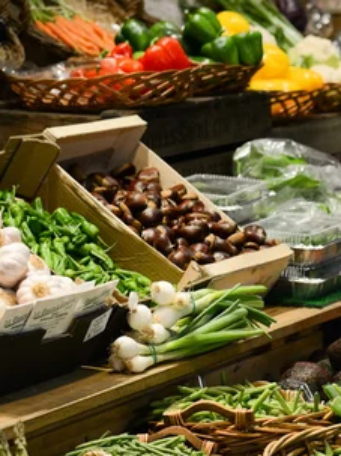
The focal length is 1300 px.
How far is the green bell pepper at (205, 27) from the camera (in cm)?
598.0
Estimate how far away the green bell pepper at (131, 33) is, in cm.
598.8
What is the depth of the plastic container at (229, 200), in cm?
538.7
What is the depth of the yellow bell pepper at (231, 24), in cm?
672.3
